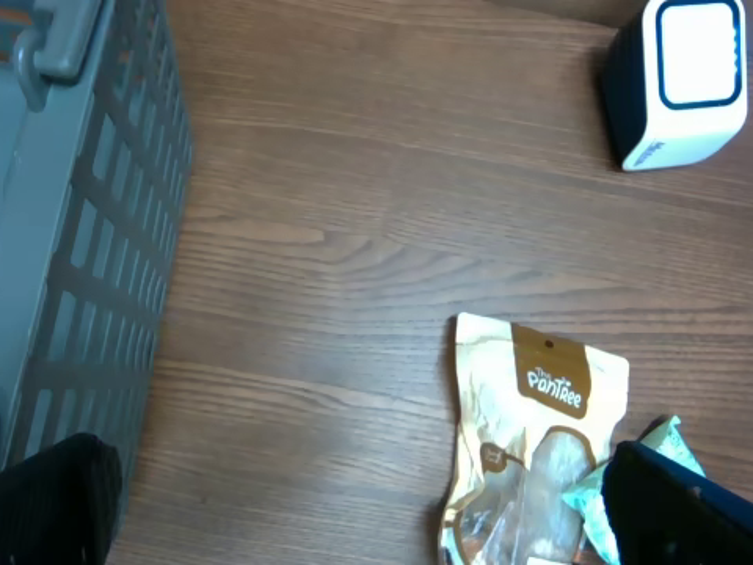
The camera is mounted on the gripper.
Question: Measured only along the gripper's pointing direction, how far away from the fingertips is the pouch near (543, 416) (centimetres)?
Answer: 21.6 cm

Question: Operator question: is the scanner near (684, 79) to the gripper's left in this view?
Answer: No

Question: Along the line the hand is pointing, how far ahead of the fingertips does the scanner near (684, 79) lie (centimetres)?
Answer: 35.6 cm

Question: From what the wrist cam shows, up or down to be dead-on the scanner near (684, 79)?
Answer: Up

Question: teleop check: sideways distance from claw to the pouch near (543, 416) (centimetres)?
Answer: Right by 13.5 cm

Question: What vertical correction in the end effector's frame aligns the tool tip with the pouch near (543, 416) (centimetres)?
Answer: Down by 17.5 cm

